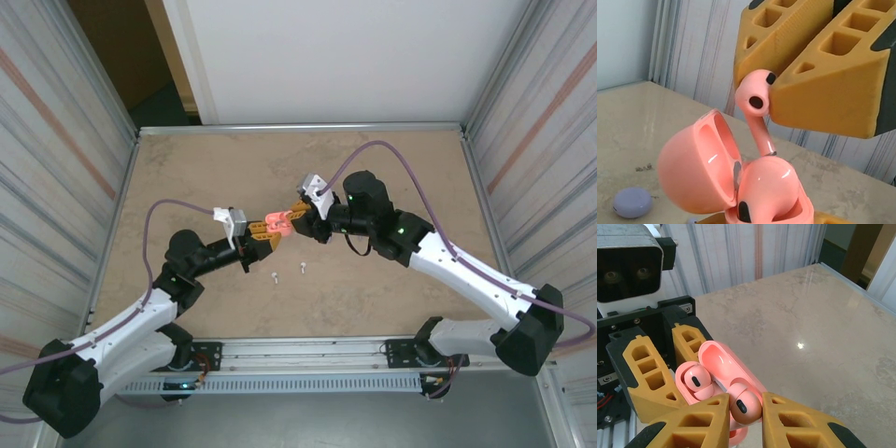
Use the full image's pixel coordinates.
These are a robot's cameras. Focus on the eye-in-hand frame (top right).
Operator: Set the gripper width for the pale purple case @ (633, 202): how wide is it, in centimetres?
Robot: 4.9 centimeters.
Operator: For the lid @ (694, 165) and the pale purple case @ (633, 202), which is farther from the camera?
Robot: The pale purple case.
